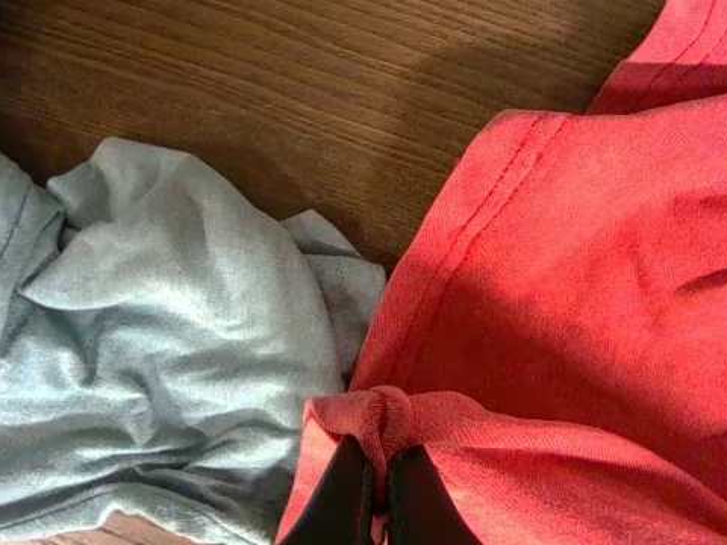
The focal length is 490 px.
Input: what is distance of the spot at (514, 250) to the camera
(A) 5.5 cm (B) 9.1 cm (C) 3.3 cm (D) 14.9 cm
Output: D
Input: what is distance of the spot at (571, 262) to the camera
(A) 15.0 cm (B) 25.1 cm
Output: A
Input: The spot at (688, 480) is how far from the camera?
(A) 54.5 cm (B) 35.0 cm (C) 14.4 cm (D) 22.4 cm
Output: C
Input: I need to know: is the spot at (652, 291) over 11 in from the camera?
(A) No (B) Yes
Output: A
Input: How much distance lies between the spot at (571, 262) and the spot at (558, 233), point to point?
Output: 1.1 cm
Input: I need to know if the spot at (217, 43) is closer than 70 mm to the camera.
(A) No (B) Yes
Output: A
